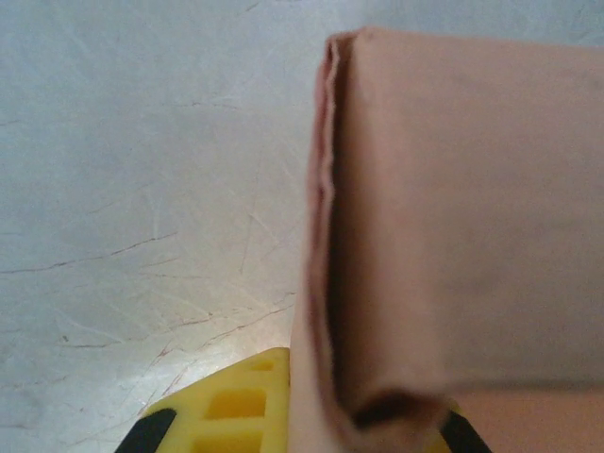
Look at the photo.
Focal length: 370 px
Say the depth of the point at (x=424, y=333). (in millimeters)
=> Around 91 millimeters
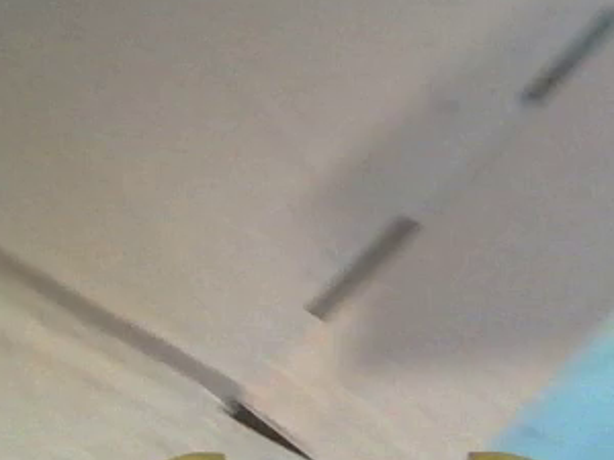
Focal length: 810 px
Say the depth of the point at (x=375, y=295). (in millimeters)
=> Around 142 millimeters
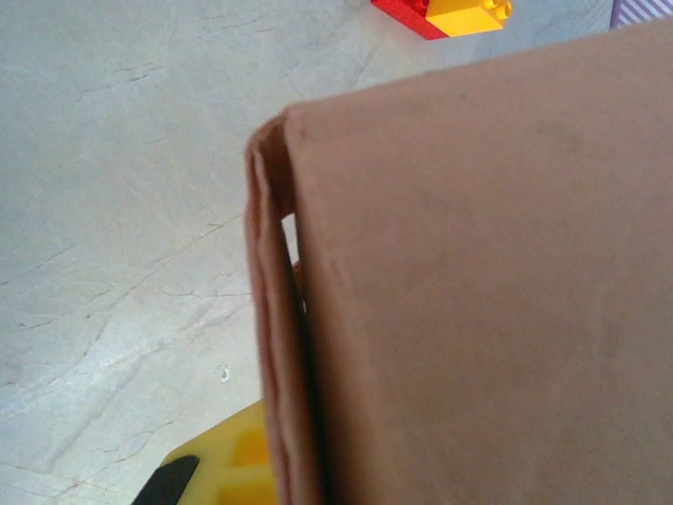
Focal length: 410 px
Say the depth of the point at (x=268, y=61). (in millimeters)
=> Around 220 millimeters
